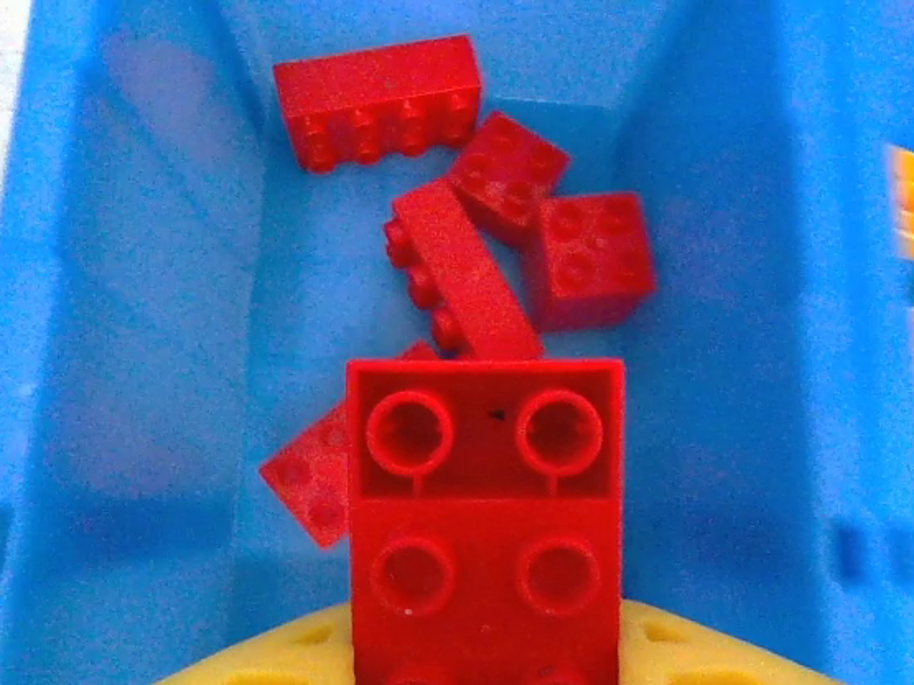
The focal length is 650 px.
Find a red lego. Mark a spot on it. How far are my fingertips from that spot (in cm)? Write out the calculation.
Where the fingertips would meet: pixel (487, 642), depth: about 9.3 cm
Red lego: pixel (364, 106), depth: about 19.9 cm
Ahead = object depth - fingertip depth = 19.9 - 9.3 = 10.6 cm
Right of the fingertips: about -3.7 cm
Down from the fingertips: about -12.5 cm
Straight-line distance = sqrt(ahead^2 + right^2 + down^2) = sqrt(10.6^2 + (-3.7)^2 + (-12.5)^2) = 16.8 cm
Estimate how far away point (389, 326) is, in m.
0.221
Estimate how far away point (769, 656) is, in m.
0.073
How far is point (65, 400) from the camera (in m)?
0.110
